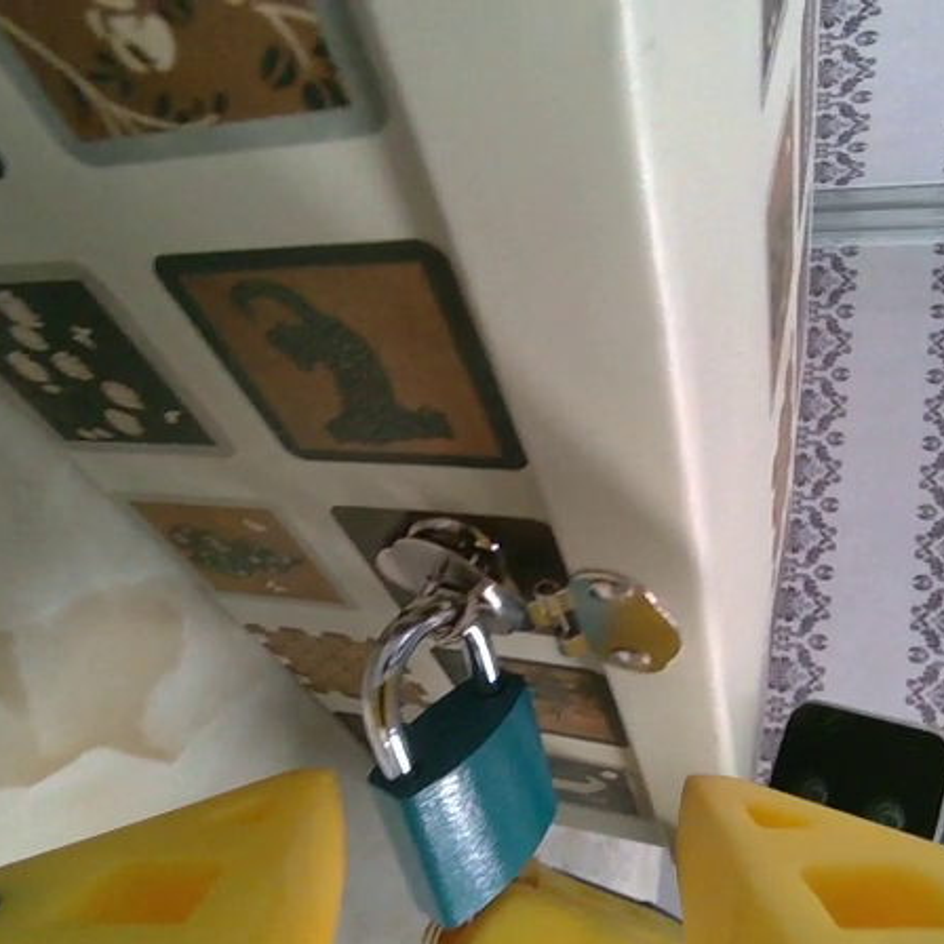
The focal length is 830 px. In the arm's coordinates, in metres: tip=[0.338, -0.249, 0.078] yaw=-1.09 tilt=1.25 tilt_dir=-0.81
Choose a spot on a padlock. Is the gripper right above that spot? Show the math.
Padlock: pixel (462, 791)
Going straight down, the gripper lands at: (397, 793)
Error right in the image: about 0.007 m
Error up in the image: about -0.002 m
Image right, in the arm's axes = (cos(yaw), sin(yaw)) = (cos(-1.09), sin(-1.09)) = (0.462, -0.887)
Image up, in the arm's axes = (-sin(yaw), cos(yaw)) = (0.887, 0.462)
Move = error right * image right + error up * image up = 0.007 * (0.462, -0.887) + (-0.002) * (0.887, 0.462) = (0.001, -0.007) m
Target = tip + move = (0.338, -0.249) + (0.001, -0.007) = (0.339, -0.256) m
Length of the move = sqrt(0.001^2 + (-0.007)^2) = 0.007 m
Lined up (within 0.02 m)? 0.007 < 0.02, so yes
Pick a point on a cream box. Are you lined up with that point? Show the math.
Cream box: pixel (540, 253)
Going straight down, the gripper lands at: (397, 793)
Error right in the image: about -0.018 m, after correcting for the viewing angle (in raw pixels, the point is right of the landing spot)
Error up in the image: about 0.059 m
Image right, in the arm's axes = (cos(yaw), sin(yaw)) = (cos(-1.09), sin(-1.09)) = (0.462, -0.887)
Image up, in the arm's axes = (-sin(yaw), cos(yaw)) = (0.887, 0.462)
Move = error right * image right + error up * image up = -0.018 * (0.462, -0.887) + 0.059 * (0.887, 0.462) = (0.044, 0.043) m
Target = tip + move = (0.338, -0.249) + (0.044, 0.043) = (0.382, -0.206) m
Length of the move = sqrt(0.044^2 + 0.043^2) = 0.062 m
Lined up (within 0.02 m)? 0.062 >= 0.02, so no
